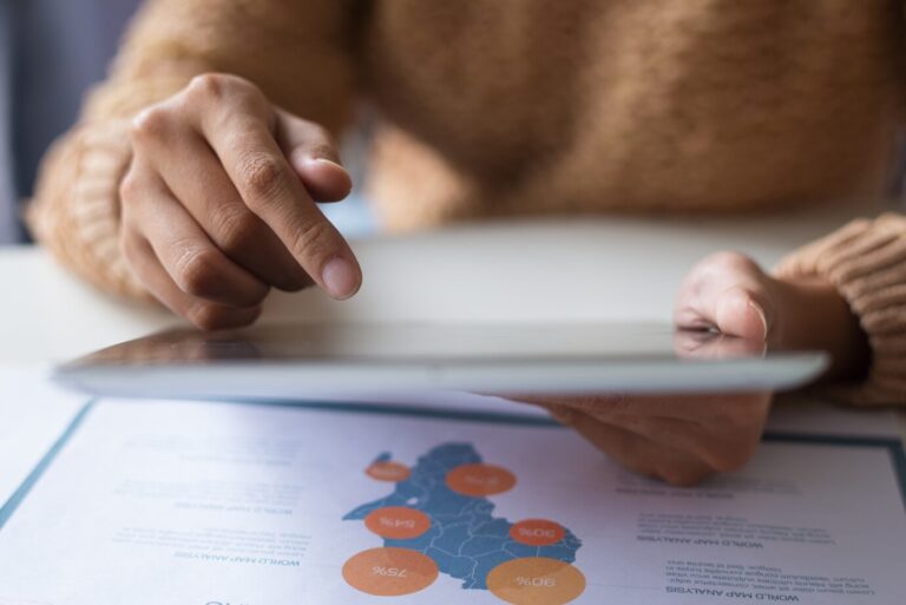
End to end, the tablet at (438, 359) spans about twenty-four centimetres.
